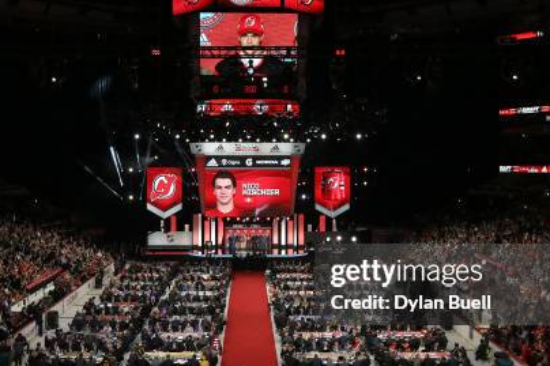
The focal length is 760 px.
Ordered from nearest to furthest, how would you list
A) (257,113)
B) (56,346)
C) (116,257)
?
(56,346)
(257,113)
(116,257)

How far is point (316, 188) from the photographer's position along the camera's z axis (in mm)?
38827

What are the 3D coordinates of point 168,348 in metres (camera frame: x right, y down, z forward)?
(-2.71, 4.21, 19.14)

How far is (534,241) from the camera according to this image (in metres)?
28.6

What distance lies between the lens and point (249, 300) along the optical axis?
29.7m

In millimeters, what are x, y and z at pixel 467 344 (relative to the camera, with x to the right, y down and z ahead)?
(5428, 4573, 21709)

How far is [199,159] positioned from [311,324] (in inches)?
650

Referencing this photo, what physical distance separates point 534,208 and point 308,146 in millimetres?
13799

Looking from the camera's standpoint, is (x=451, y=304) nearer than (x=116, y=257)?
Yes

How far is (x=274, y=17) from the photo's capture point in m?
22.9

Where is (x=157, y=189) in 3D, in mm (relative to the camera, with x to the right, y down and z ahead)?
(-5965, 344, 38325)

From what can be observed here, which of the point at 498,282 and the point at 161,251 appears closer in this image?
the point at 498,282

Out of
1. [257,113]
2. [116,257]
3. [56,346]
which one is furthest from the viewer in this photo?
[116,257]

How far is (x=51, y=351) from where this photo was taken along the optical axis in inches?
726

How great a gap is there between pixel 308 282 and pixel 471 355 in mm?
10774

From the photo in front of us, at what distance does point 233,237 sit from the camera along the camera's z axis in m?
40.4

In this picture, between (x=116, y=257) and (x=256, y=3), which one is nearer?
(x=256, y=3)

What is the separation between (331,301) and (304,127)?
19.9m

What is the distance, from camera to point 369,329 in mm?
20816

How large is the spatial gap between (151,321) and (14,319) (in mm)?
3991

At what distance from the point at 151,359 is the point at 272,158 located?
1935 centimetres

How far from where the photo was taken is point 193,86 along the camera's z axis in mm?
25222

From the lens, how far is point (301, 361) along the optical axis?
709 inches
